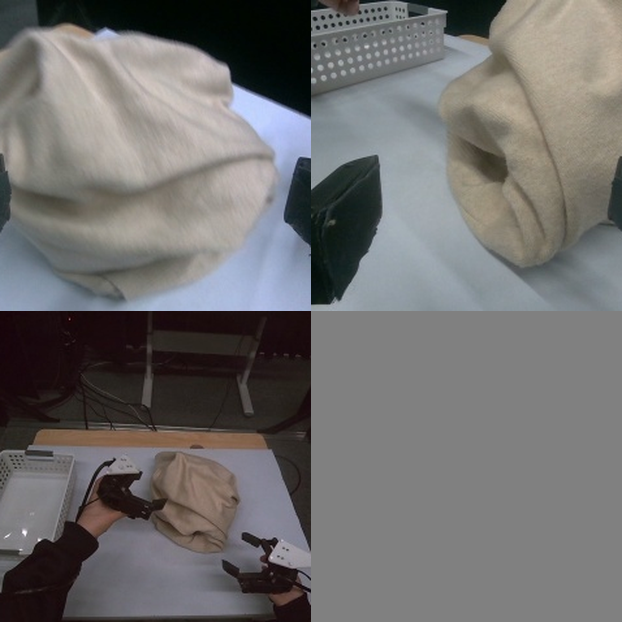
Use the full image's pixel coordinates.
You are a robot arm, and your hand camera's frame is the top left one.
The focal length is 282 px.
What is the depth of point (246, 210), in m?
0.191
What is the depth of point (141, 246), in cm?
18.4
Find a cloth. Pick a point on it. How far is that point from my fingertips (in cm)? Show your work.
Where the fingertips would meet: at (145, 160), depth ~ 11.2 cm
Cloth: at (118, 169), depth ~ 16.4 cm
Forward = object depth - fingertip depth = 16.4 - 11.2 = 5.2 cm
Right of the fingertips ~ -1.1 cm
Down from the fingertips ~ 0.6 cm
Total distance = sqrt(forward**2 + right**2 + down**2) = sqrt(5.2**2 + (-1.1)**2 + 0.6**2) = 5.3 cm
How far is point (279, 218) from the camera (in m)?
0.308
